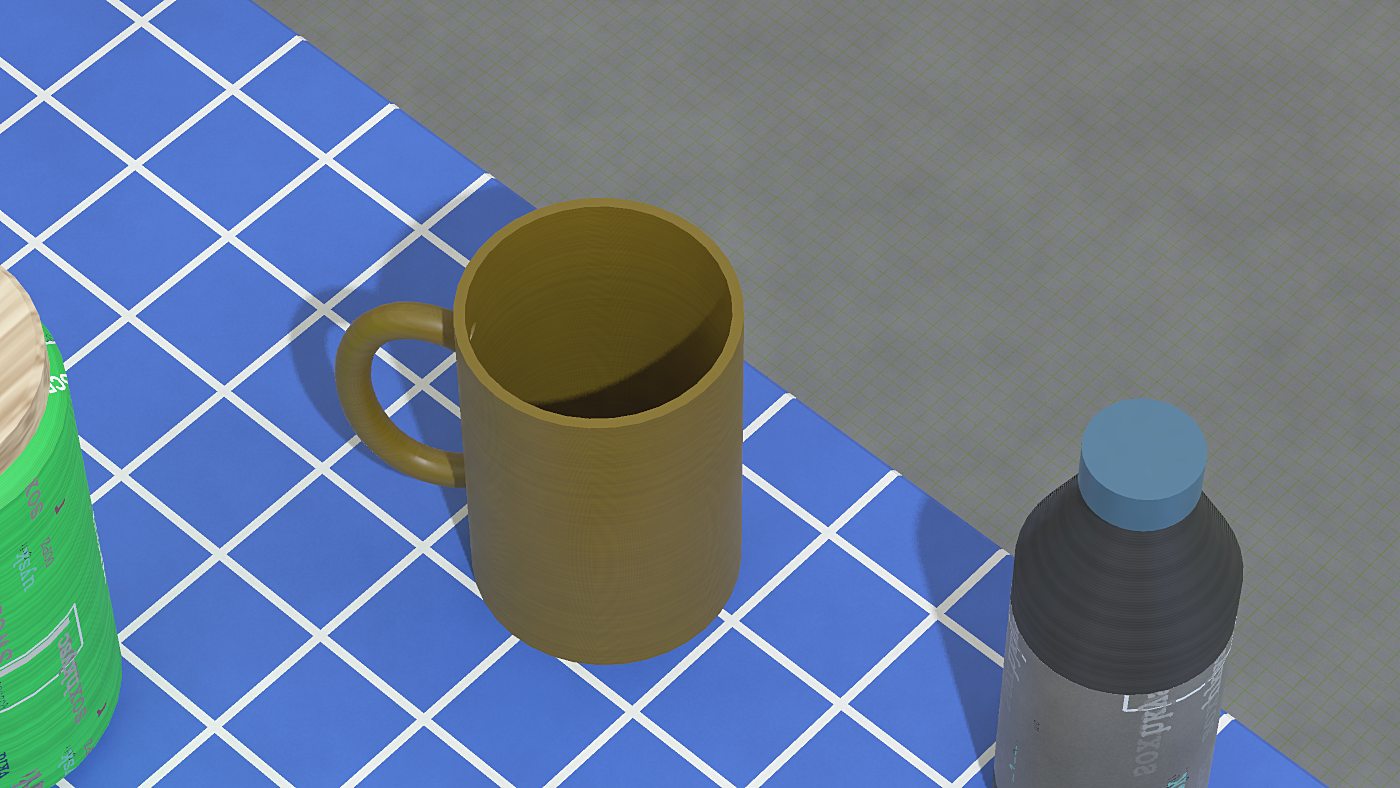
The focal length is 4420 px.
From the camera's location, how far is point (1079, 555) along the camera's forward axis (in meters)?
1.071

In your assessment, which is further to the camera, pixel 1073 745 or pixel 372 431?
pixel 372 431

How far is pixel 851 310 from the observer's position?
8.058 feet

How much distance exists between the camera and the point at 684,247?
1165 mm

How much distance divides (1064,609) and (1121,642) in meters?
0.016

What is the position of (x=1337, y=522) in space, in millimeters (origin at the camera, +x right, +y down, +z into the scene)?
(342, 69, 2370)

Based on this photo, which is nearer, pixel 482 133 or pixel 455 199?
pixel 455 199

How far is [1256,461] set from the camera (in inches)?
94.26

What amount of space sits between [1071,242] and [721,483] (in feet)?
4.376

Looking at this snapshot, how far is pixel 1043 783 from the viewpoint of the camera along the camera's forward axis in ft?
3.728

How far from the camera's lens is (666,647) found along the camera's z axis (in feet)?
3.969

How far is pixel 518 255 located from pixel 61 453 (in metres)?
0.141

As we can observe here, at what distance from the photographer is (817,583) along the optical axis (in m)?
1.226

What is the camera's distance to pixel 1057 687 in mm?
1099

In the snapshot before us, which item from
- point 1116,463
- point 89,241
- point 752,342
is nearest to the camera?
point 1116,463

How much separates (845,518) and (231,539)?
17.2 centimetres

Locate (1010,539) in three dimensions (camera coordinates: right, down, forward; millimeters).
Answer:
(166, 78, 2364)
